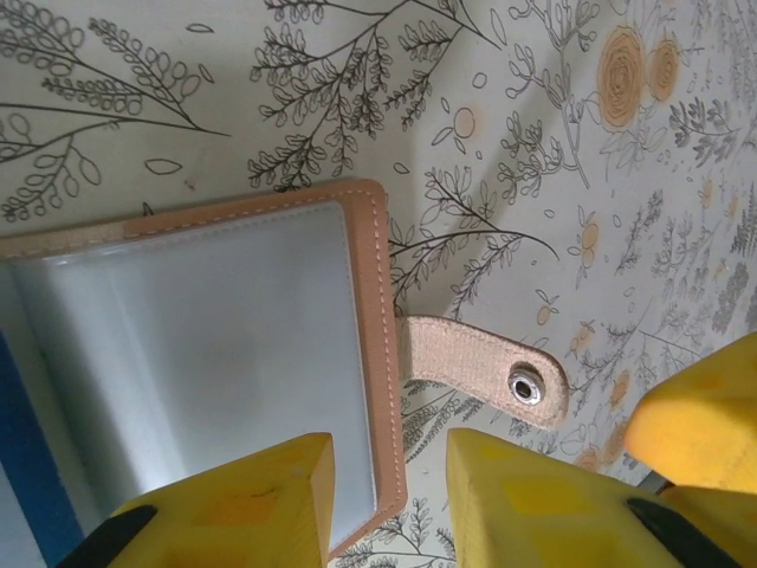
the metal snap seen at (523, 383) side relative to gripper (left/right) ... right
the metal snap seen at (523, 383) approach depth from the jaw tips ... 26 millimeters
